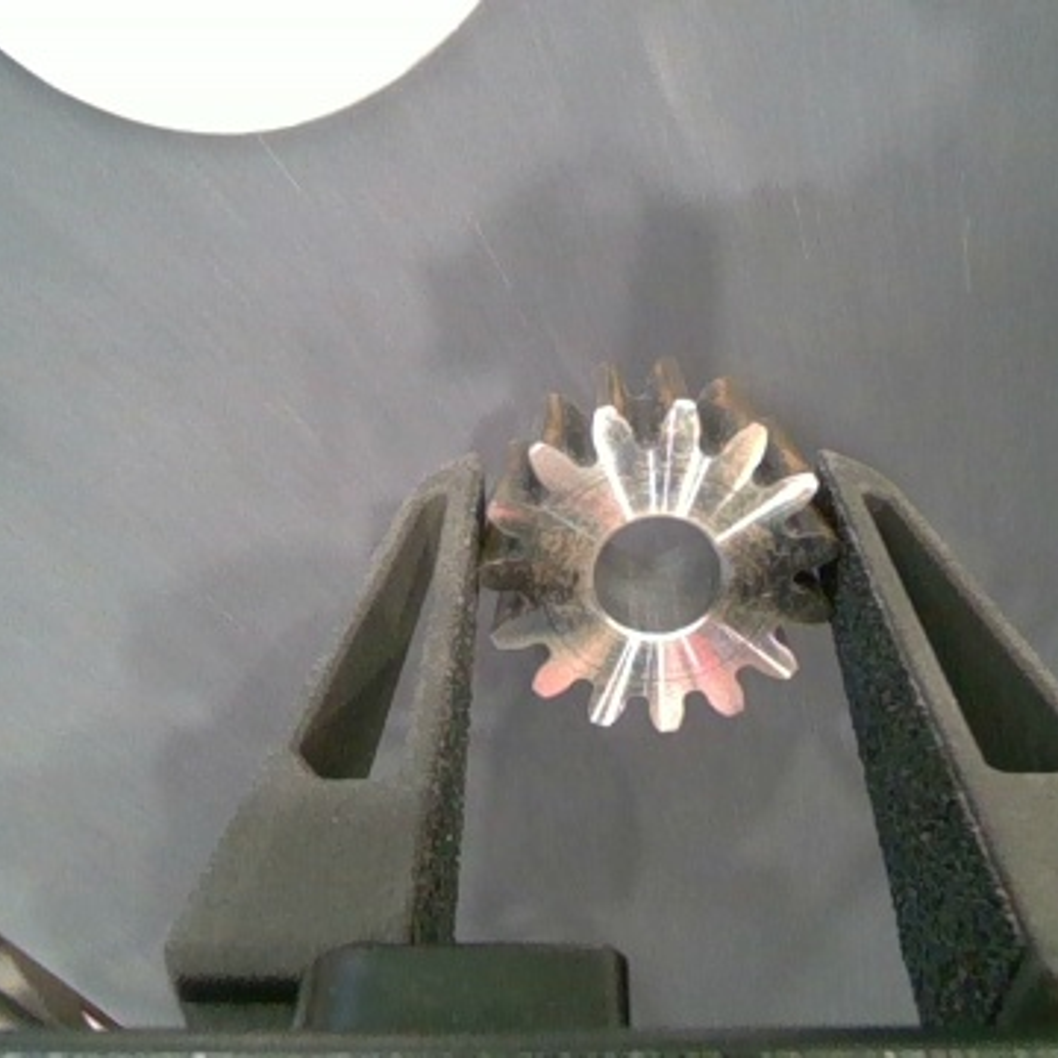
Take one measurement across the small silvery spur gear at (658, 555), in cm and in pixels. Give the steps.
Real span ~ 4.0 cm
Edges: (644, 699), (677, 371)
Apparent span = sqrt((677 - 644)**2 + (699 - 371)**2) = 330 px
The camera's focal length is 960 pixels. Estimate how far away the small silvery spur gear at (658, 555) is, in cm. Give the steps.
Depth = focal length * real span / apparent span = 960 * 4.0 / 330 = 11.6 cm
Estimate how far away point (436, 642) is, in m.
0.089
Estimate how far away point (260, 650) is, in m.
0.224
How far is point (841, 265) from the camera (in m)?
0.191
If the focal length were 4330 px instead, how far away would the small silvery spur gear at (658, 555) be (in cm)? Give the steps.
Depth = focal length * real span / apparent span = 4330 * 4.0 / 330 = 52.5 cm
